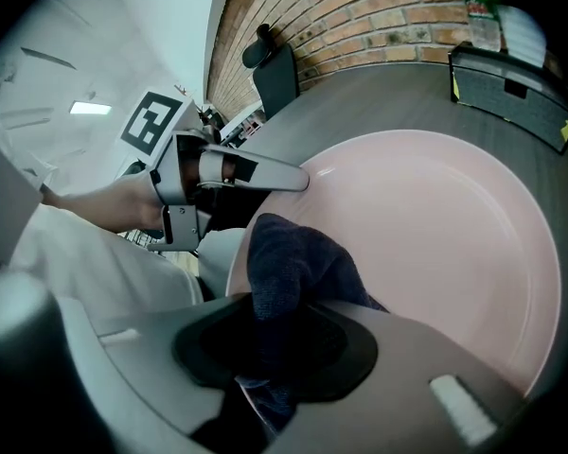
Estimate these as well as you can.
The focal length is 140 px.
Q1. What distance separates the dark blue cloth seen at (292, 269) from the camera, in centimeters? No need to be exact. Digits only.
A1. 9

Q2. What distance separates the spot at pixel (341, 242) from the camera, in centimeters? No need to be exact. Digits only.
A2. 12

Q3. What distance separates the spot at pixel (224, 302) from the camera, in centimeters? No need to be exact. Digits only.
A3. 8

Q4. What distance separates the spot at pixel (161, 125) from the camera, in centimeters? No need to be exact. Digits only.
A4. 7

